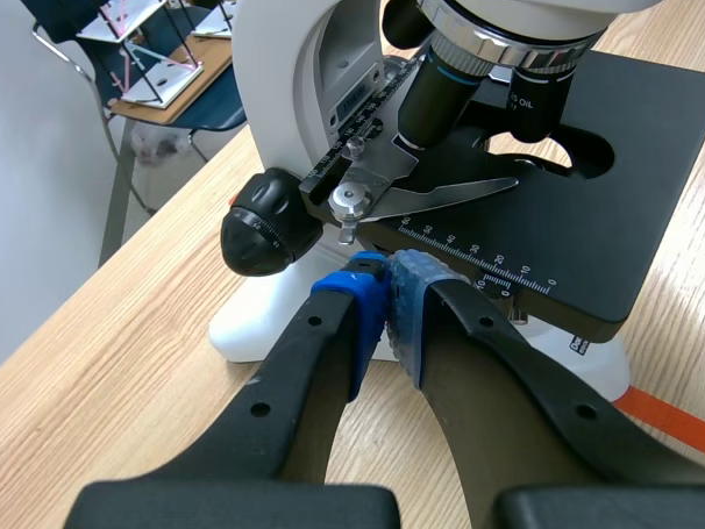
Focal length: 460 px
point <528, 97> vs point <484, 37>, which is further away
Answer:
point <528, 97>
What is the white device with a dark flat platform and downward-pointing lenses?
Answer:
A microscope
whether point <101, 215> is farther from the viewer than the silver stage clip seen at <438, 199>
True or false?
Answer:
True.
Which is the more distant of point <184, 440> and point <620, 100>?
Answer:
point <184, 440>
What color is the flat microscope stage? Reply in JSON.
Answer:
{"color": "black"}
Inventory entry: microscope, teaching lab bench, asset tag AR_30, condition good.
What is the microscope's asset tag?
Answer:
AR_30
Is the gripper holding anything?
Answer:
No, its fingertips are closed together with no object visible between them.
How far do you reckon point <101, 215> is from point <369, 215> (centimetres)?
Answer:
148
